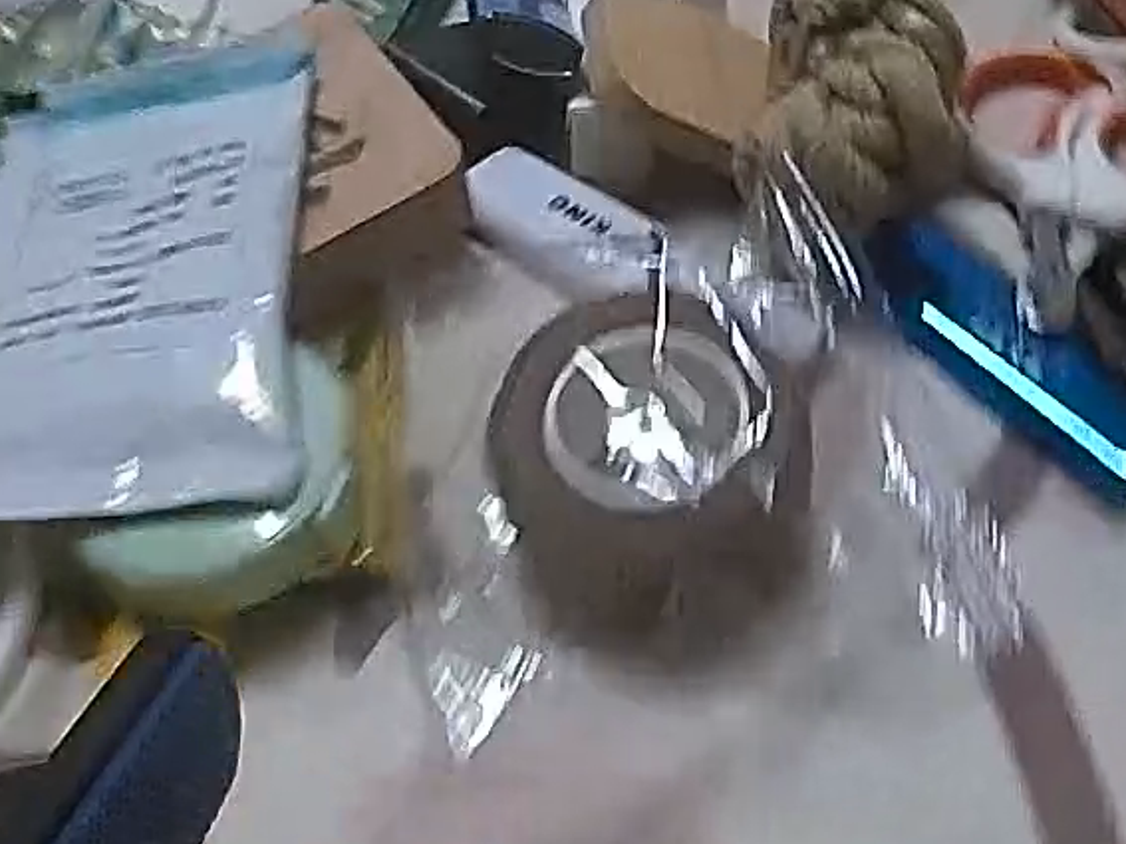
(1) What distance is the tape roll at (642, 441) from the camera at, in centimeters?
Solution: 17.0
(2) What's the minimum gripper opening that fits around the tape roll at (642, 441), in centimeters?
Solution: 4.3
